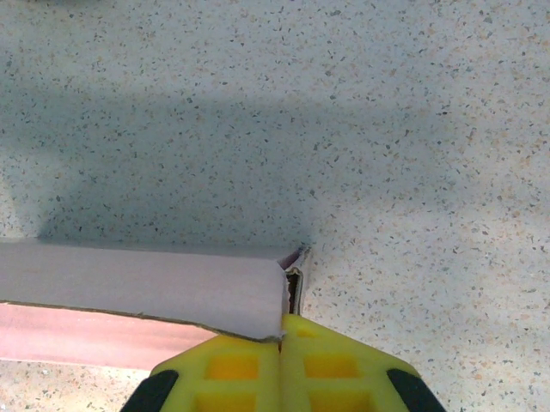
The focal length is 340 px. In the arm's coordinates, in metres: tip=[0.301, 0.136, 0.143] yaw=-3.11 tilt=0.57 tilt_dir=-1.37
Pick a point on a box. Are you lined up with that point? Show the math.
Box: at (117, 305)
Going straight down, the gripper lands at: (301, 281)
Gap right in the picture ≈ -0.047 m
Gap up in the picture ≈ 0.008 m (measured in the arm's xy plane; from this camera angle, the point appears below the landing spot)
Picture right, in the arm's axes = (cos(yaw), sin(yaw)) = (cos(-3.11), sin(-3.11)) = (-1.000, -0.032)
Picture up, in the arm's axes = (-sin(yaw), cos(yaw)) = (0.032, -1.000)
Move = gap right · picture right + gap up · picture up = -0.047 · (-1.000, -0.032) + 0.008 · (0.032, -1.000) = (0.047, -0.006) m
Goal = tip + move = (0.301, 0.136) + (0.047, -0.006) = (0.348, 0.130) m
Distance to move = √(0.047² + (-0.006)²) = 0.047 m
Lined up (within 0.02 m)? 0.047 ≥ 0.02, so no
